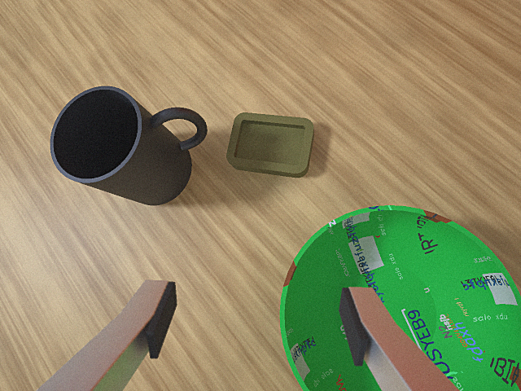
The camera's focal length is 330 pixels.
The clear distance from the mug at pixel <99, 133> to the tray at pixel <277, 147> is 2.4 centimetres.
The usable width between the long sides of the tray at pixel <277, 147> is 4.1 centimetres.
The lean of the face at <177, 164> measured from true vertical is 1°.
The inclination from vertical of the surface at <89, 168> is 0°.
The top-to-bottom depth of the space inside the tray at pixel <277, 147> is 0.8 centimetres.
